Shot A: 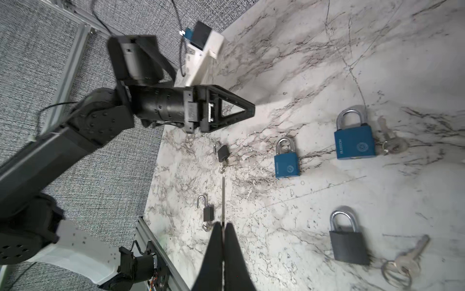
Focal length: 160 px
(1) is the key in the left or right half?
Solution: right
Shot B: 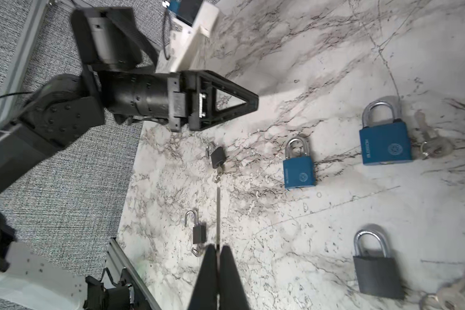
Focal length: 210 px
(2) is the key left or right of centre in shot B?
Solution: right
